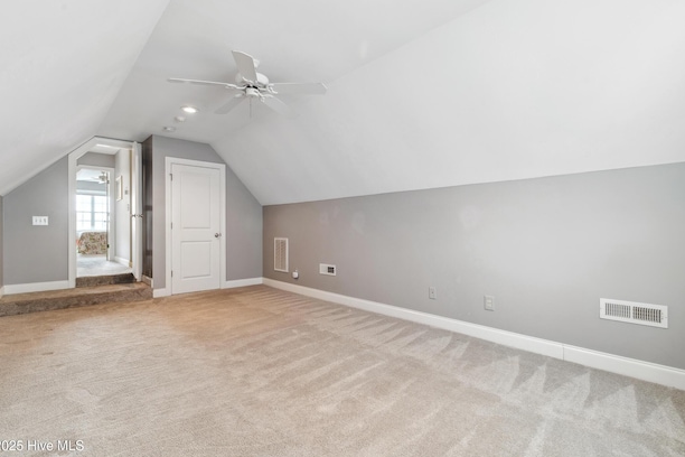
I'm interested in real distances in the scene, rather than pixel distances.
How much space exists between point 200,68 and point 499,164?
294 centimetres

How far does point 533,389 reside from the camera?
7.35 ft

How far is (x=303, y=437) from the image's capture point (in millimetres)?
1707

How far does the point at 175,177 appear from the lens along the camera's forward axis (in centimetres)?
525

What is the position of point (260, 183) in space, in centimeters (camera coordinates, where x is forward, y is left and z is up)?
(565, 147, 81)

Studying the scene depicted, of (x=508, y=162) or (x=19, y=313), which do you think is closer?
(x=508, y=162)

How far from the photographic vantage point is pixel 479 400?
2.08 meters

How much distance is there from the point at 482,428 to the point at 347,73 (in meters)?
2.98

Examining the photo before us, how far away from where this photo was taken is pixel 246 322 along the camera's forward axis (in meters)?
3.76

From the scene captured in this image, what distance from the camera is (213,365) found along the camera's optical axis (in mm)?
2572

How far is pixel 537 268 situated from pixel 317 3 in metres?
2.78

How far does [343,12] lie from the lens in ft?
7.22

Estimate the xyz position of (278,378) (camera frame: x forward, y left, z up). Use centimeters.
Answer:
(237, 48, -111)

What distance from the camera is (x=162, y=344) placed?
304cm

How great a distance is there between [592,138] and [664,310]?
4.44ft

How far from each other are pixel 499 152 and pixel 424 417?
226cm

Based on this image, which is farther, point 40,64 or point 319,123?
point 319,123

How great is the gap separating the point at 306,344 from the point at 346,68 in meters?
2.62

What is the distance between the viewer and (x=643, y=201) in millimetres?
2398

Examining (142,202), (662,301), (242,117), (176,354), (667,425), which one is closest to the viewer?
(667,425)

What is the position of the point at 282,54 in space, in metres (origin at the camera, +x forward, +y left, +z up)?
(2.73, 0.52, 1.50)

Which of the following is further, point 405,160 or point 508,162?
point 405,160

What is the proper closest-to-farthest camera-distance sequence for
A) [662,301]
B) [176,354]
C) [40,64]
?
[40,64], [662,301], [176,354]
